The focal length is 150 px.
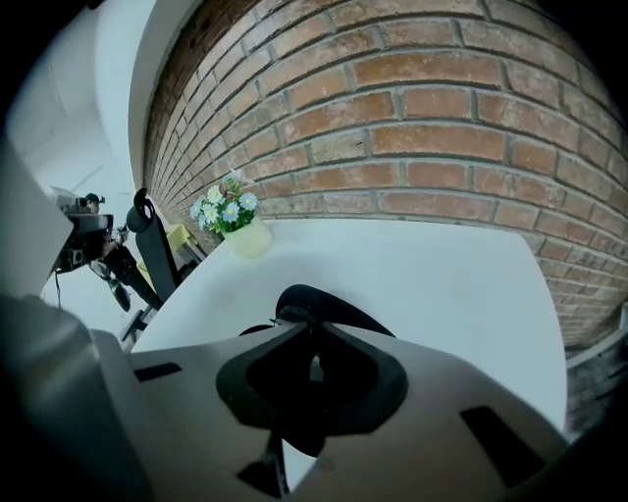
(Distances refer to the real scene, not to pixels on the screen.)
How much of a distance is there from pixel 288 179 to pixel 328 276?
26.0 cm

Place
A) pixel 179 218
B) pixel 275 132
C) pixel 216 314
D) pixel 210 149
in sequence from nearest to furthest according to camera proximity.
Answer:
pixel 216 314 < pixel 275 132 < pixel 210 149 < pixel 179 218

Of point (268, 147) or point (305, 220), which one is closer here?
point (268, 147)

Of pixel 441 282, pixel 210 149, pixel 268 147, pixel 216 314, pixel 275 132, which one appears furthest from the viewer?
pixel 210 149

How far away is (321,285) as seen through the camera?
0.767 ft

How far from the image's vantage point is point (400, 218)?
0.287 metres

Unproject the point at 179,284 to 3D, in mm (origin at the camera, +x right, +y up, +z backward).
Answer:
(-618, -155, -532)

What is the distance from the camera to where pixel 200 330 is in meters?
0.220

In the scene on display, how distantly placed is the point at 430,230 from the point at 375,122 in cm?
22.1

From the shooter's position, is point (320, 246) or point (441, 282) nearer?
point (441, 282)

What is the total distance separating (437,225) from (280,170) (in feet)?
1.237

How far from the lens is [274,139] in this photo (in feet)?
0.935

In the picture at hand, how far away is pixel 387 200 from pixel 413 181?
6.4 centimetres

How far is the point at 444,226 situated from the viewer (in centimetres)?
23.9

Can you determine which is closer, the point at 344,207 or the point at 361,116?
the point at 361,116

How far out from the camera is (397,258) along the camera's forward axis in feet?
0.748

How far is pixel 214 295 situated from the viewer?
0.926 feet

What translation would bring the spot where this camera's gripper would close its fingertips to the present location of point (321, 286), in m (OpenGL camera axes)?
(0.018, -0.004, -0.126)

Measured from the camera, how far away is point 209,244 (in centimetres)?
113.1

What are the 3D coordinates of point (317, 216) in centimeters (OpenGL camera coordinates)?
(0.8, 9.4, -39.3)

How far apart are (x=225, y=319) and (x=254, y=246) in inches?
6.64

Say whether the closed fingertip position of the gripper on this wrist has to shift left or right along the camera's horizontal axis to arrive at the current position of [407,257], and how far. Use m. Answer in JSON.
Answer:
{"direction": "right", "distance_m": 0.161}

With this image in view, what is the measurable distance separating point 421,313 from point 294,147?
0.372 meters

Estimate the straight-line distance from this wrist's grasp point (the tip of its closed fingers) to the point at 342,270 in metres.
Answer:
0.151

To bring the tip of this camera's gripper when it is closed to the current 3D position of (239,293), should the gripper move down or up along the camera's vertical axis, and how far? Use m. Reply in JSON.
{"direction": "down", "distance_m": 0.031}

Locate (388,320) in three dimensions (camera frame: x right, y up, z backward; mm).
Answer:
(92, -86, -165)

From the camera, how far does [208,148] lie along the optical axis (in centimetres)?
38.0
